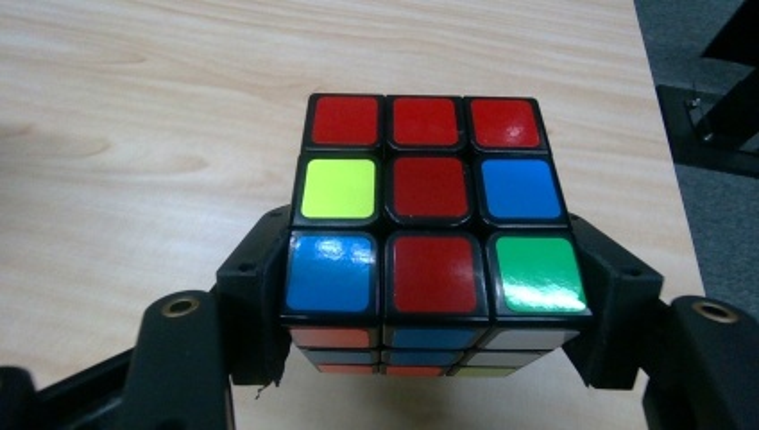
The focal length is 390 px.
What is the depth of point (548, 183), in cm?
7.6
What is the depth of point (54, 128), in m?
0.19
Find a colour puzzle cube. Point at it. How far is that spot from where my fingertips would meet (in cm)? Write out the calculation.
Where the fingertips would meet: at (409, 237), depth ≈ 11.2 cm
Colour puzzle cube: at (434, 282), depth ≈ 6.7 cm
Ahead = object depth − fingertip depth = 6.7 − 11.2 = -4.5 cm
Right of the fingertips ≈ 0.1 cm
Down from the fingertips ≈ 0.5 cm
Total distance = √(ahead² + right² + down²) = √((-4.5)² + 0.1² + 0.5²) = 4.5 cm
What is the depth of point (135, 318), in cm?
14.5
